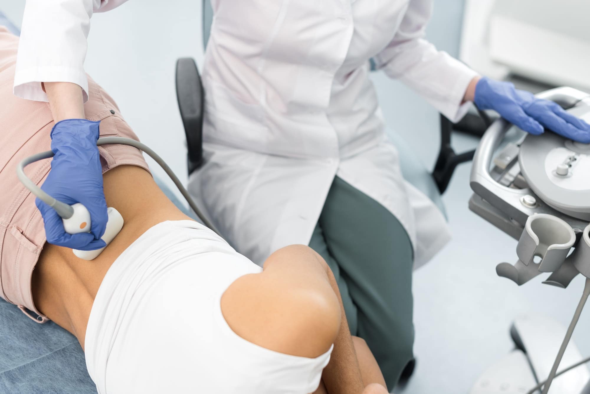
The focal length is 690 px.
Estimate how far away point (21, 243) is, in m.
1.10
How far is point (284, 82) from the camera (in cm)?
141.2
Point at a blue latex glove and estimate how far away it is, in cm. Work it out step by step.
Pixel: (75, 183)
Edges: (75, 119), (77, 249)
Size in pixels = sqrt((77 - 75)^2 + (249 - 119)^2) = 130 px
Physical size ≈ 19.0 cm
Distance from the camera = focal length * physical size / size in pixels = 690 * 19.0 / 130 = 100.8 cm
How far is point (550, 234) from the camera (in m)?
1.07
